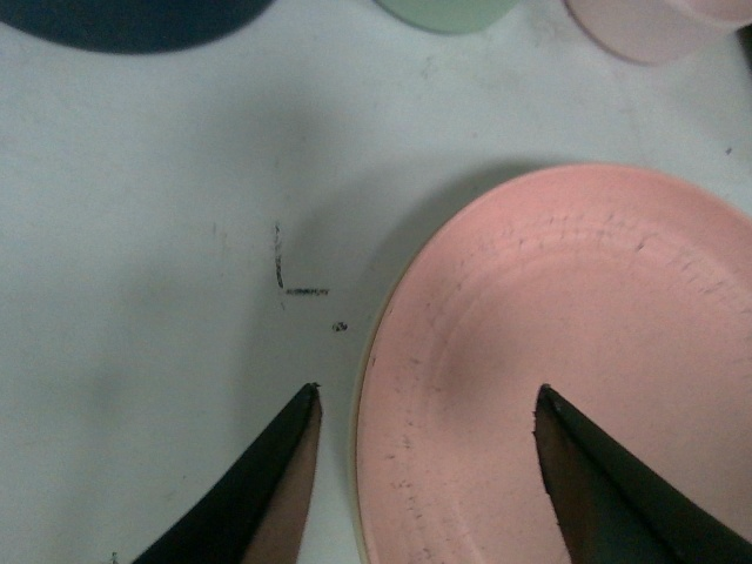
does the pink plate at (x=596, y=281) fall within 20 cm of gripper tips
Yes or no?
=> yes
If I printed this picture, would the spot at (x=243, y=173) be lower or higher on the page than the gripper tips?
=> higher
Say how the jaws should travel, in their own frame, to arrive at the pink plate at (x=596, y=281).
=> 8.9 cm right, 3.2 cm down, 10.4 cm forward
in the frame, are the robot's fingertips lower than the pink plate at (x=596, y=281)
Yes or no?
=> yes
